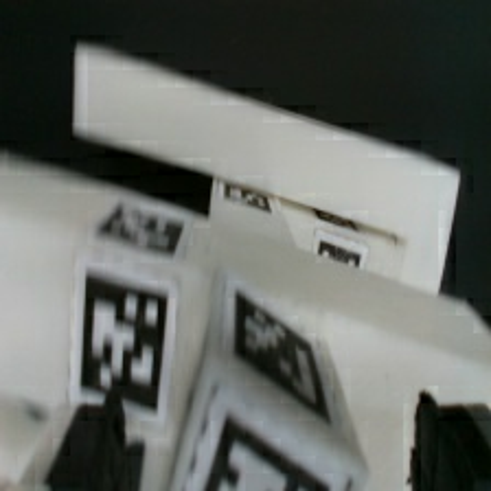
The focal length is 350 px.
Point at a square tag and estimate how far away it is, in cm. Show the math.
Pixel: (126, 323)
Edges: (75, 336), (171, 345)
Size in the image = √((171 − 75)² + (345 − 336)²) = 96 px
True size ≈ 2.4 cm
Depth = focal length × true size / size in the image = 350 × 2.4 / 96 = 8.8 cm
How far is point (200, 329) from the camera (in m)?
0.09
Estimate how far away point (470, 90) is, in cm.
18.0
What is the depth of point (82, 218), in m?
0.09
